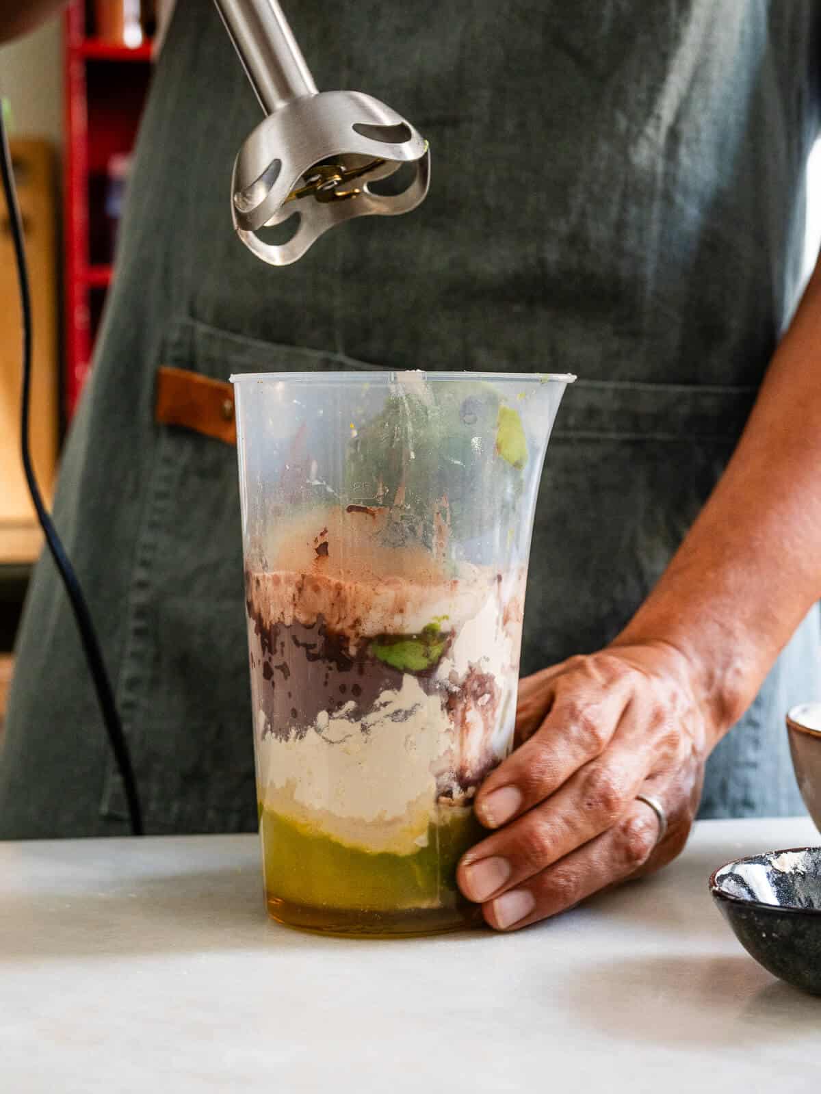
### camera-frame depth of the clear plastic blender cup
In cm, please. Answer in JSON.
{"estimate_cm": 66.2}

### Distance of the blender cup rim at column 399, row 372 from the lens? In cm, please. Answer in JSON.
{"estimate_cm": 65.5}

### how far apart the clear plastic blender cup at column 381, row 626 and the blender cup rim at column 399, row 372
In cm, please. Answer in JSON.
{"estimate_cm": 8.3}

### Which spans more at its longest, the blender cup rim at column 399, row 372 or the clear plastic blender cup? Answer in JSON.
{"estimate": "clear plastic blender cup"}

